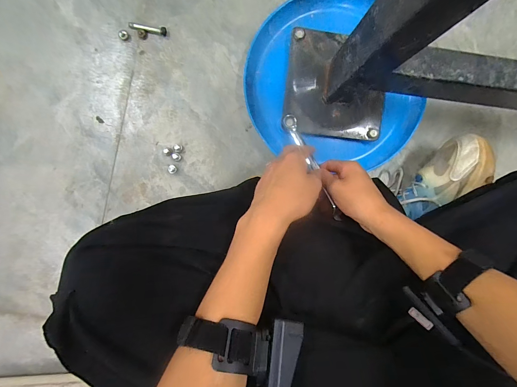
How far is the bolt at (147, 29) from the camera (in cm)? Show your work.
Opposite edges: (128, 24), (167, 32)
True size ≈ 6.4 cm
Apparent size = sqrt((167 - 128)^2 + (32 - 24)^2) = 40 px
Focal length ≈ 260 px
Distance from the camera = focal length * true size / apparent size = 260 * 6.4 / 40 = 41.6 cm
